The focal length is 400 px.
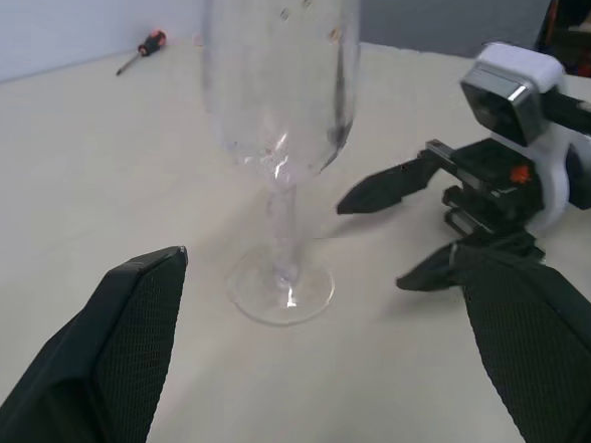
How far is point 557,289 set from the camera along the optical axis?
0.072 metres

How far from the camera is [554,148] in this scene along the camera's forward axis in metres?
0.220

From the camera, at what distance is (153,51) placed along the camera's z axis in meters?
0.638

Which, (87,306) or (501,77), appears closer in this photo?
(87,306)

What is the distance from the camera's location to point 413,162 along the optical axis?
0.281 meters

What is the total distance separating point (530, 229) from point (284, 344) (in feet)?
0.561

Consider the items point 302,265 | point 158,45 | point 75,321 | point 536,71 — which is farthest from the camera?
point 158,45

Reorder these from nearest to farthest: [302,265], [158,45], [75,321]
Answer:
[75,321]
[302,265]
[158,45]

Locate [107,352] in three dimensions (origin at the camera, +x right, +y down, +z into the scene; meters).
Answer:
(-0.029, 0.020, 0.061)

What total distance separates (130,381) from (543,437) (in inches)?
2.86

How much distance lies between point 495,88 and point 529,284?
160 millimetres

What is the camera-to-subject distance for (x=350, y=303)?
0.244 meters

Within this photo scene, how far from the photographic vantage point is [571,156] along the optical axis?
24.1 centimetres

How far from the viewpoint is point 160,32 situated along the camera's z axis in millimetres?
672

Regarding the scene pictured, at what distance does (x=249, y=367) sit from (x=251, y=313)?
0.035 metres

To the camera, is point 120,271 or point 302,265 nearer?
point 120,271

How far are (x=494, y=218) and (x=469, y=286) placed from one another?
6.75 inches

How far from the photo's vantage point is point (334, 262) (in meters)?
0.270

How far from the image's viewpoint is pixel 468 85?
217mm

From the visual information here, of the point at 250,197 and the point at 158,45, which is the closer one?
the point at 250,197

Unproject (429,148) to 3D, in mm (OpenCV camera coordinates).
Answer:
(94, -51, 280)

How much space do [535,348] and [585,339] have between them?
11mm

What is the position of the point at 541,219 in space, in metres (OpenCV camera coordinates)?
(0.151, -0.001, 0.244)
